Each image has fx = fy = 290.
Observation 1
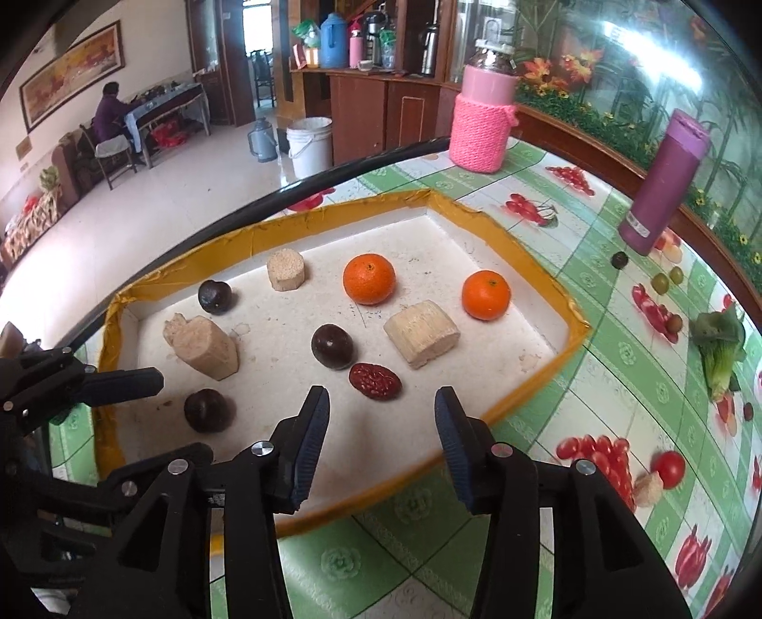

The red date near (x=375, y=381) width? About 0.020 m.
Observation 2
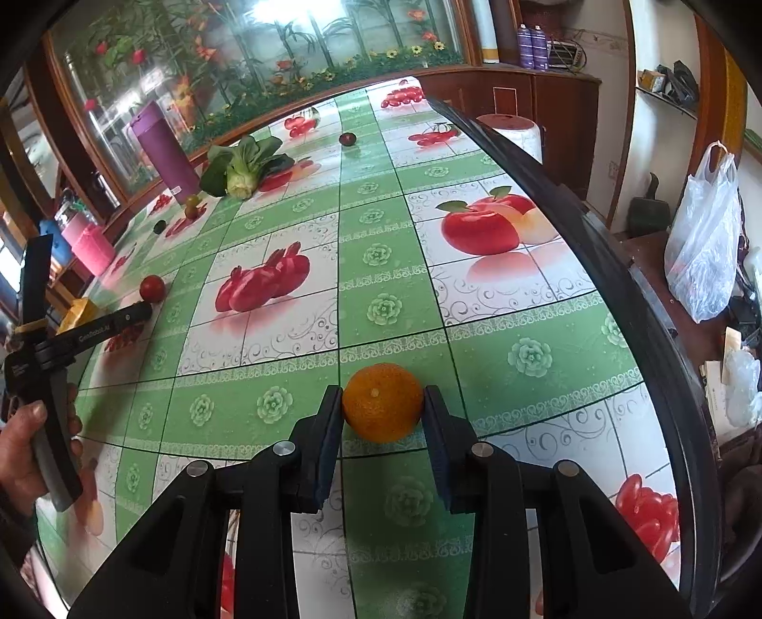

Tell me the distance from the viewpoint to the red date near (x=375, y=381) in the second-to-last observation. Around 0.160 m.
